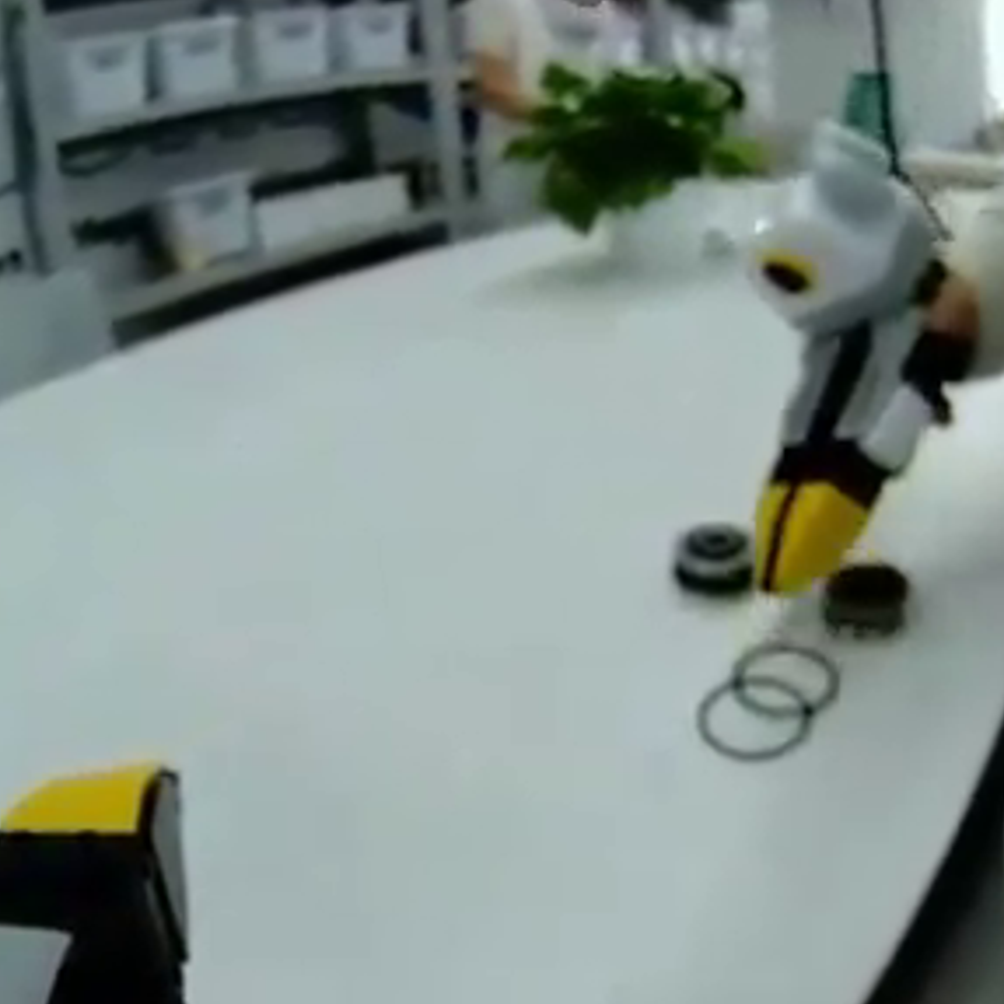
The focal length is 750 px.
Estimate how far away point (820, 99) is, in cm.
475.6
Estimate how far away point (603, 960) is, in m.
0.179
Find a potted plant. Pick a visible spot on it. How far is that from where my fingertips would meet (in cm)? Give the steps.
Where the fingertips would meet: at (602, 774), depth ≈ 11.6 cm
Potted plant: at (624, 145), depth ≈ 92.4 cm
Ahead = object depth - fingertip depth = 92.4 - 11.6 = 80.8 cm
Right of the fingertips ≈ 5.2 cm
Down from the fingertips ≈ -42.6 cm
Distance = sqrt(ahead^2 + right^2 + down^2) = sqrt(80.8^2 + 5.2^2 + (-42.6)^2) = 91.5 cm
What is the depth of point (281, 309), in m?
1.099
